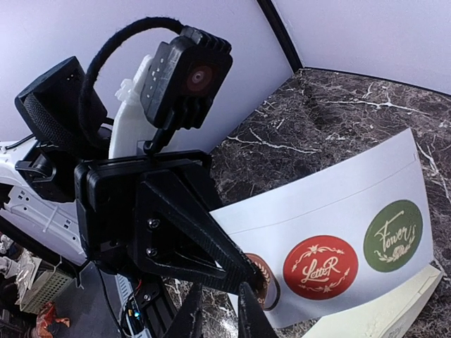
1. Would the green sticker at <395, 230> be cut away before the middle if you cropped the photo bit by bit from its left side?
no
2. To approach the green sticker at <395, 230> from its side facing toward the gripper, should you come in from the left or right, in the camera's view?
left
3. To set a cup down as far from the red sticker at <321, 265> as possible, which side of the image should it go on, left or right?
left
